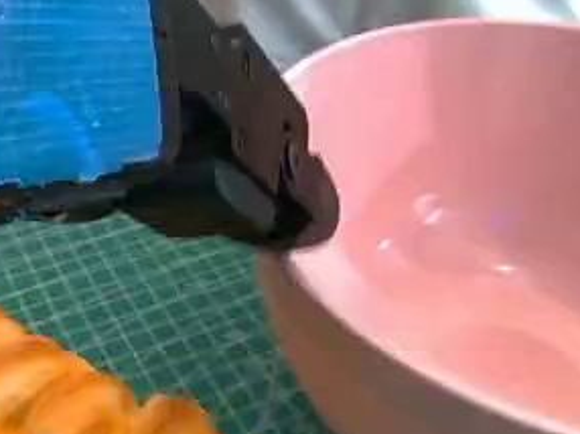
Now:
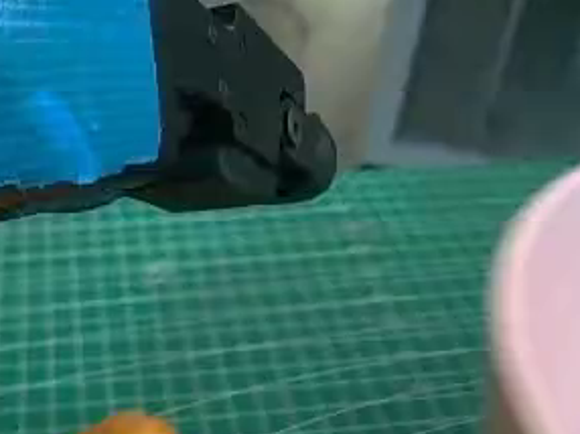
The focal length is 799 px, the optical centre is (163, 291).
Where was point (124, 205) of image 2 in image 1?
out of view
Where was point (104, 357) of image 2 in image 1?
out of view
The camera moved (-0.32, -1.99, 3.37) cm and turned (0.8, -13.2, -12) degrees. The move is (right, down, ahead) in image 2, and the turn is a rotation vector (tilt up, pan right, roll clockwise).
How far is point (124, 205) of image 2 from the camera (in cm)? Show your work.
Same point in image 1: out of view, so can't triangulate
Depth ≈ 34.3 cm
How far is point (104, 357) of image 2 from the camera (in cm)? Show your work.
Same point in image 1: out of view, so can't triangulate
Depth ≈ 27.4 cm
